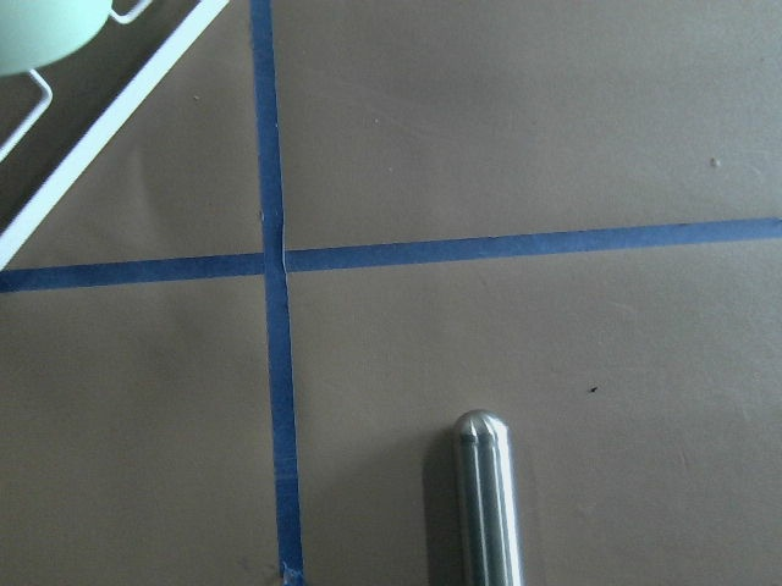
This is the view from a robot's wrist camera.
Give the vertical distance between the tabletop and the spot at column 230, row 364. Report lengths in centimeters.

0.0 cm

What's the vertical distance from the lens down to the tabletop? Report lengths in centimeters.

25.1 cm

